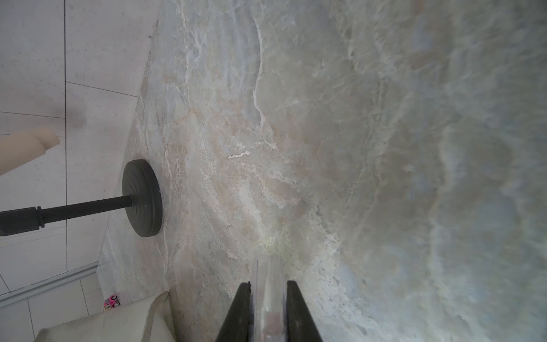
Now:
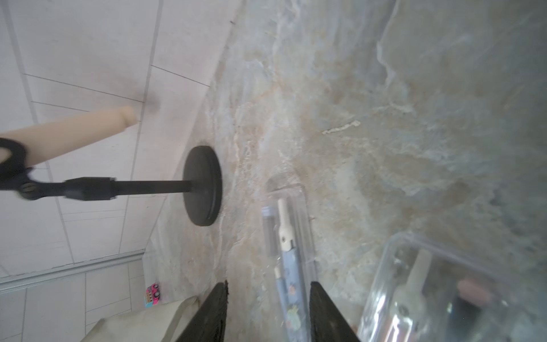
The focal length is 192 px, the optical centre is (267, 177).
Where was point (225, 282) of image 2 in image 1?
[175, 284]
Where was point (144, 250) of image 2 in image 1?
[97, 263]
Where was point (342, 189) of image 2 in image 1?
[244, 203]
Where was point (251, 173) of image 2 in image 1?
[183, 187]
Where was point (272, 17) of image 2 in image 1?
[182, 46]
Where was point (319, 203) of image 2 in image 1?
[232, 214]
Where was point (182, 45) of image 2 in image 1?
[96, 64]
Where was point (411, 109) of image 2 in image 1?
[276, 146]
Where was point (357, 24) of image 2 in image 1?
[240, 72]
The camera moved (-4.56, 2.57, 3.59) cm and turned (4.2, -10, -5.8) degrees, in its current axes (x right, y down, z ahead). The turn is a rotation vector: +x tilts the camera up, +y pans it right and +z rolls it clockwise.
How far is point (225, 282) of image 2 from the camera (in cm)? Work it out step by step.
Same point in image 1: (175, 284)
Lens distortion: small, but non-square pixels can throw off triangulation
Depth by eye: about 26.4 cm
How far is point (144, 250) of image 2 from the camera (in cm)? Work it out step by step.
Same point in image 1: (97, 263)
Lens distortion: small
Corrected for the turn = (97, 263) rotated by (-4.2, 10, 5.8) degrees = (138, 254)
Parallax in x = 138 - 144 = -6 px, too small to triangulate
Depth by eye: about 74.9 cm
